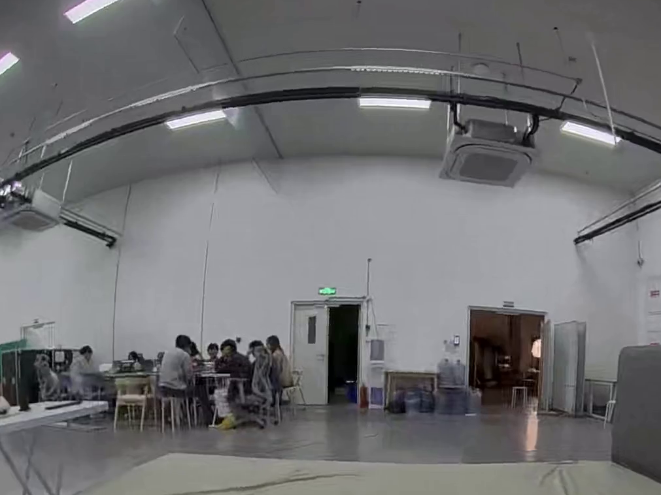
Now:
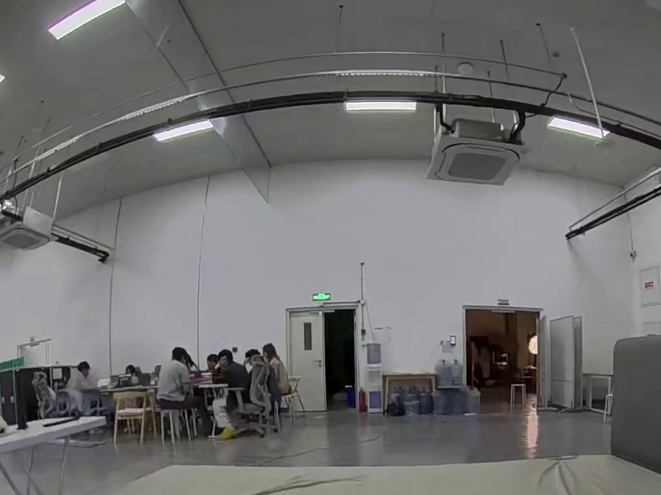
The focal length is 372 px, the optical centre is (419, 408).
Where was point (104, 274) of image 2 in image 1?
[111, 259]
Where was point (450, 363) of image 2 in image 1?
[452, 363]
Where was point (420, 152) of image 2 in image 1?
[432, 151]
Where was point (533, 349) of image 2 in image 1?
[536, 352]
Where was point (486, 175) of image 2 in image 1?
[497, 177]
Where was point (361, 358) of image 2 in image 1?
[365, 354]
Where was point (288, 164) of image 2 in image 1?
[300, 157]
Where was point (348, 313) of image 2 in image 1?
[353, 309]
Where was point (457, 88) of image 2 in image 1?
[472, 88]
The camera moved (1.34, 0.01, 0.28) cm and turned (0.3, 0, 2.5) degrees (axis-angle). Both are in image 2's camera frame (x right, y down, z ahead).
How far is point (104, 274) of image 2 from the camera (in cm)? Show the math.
In image 1: (111, 259)
Lens distortion: too large to triangulate
Estimated depth: about 604.9 cm
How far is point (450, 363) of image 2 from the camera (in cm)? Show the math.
In image 1: (452, 363)
Lens distortion: small
With the camera's turn undone = (452, 363) rotated by (-0.3, 0, -2.5) degrees = (450, 364)
Parallax in y = 364 - 363 = 1 px, too small to triangulate
Estimated depth: about 704.6 cm
